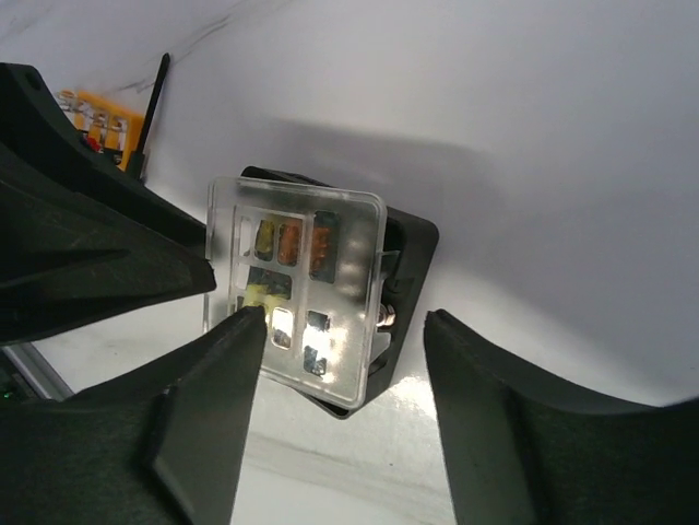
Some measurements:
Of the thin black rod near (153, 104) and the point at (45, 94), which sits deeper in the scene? the thin black rod near (153, 104)
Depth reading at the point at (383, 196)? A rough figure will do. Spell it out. nineteen centimetres
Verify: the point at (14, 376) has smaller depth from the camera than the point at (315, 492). no
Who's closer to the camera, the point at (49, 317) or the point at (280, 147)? the point at (49, 317)
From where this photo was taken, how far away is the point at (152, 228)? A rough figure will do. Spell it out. twenty centimetres
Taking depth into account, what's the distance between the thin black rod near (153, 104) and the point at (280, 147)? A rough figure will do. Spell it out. eleven centimetres
